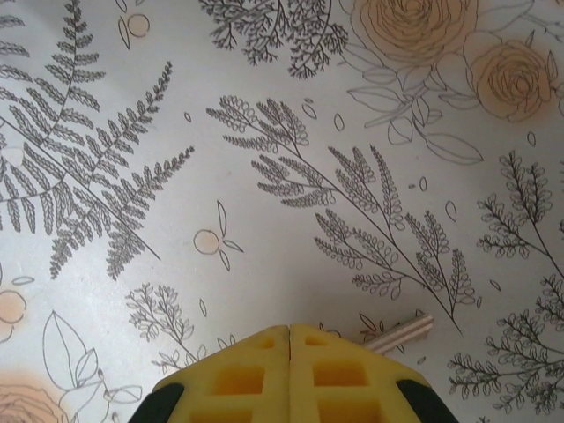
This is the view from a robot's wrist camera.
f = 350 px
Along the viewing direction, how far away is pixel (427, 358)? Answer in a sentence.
Its depth is about 115mm.
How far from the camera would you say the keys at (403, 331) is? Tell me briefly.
114mm.
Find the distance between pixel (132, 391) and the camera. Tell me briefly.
Approximately 112mm.
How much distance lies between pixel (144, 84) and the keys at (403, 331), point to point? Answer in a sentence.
I get 118mm.
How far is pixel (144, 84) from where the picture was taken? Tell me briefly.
111mm from the camera.
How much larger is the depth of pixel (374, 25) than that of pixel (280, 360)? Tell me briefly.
42mm farther.
